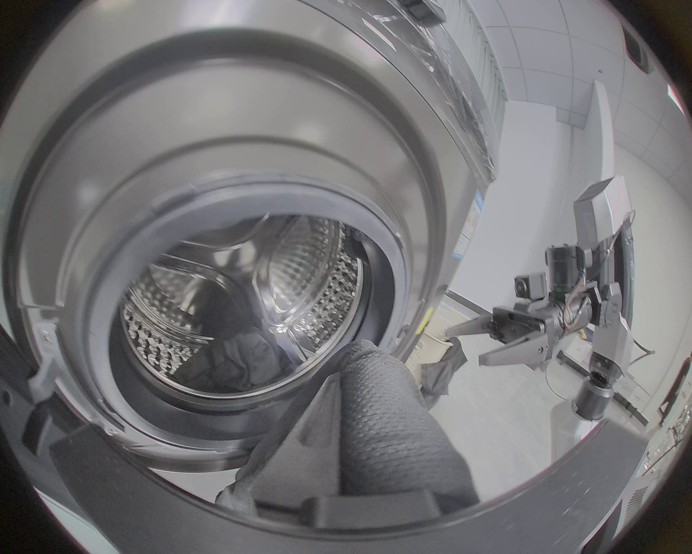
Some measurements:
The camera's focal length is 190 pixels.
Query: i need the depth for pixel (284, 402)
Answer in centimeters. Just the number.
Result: 27
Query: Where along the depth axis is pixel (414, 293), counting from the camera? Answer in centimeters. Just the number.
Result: 26
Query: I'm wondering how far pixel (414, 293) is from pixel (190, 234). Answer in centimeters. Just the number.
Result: 25
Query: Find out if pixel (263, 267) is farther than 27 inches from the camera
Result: No.
